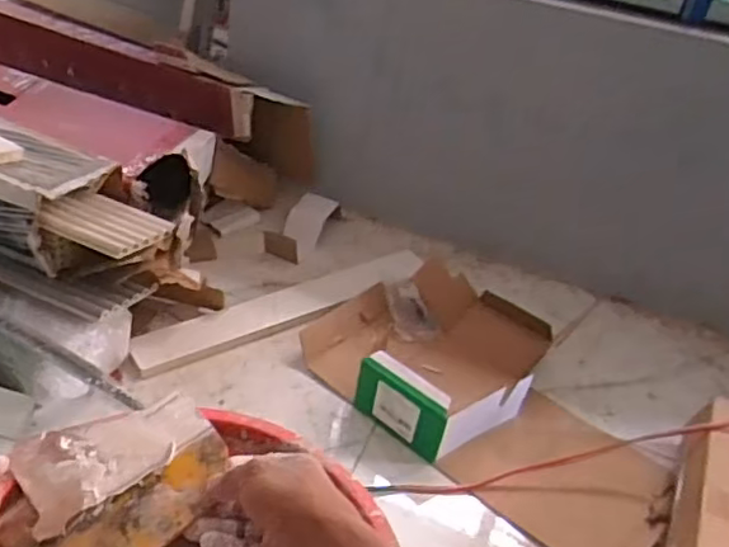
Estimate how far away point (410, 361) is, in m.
1.09
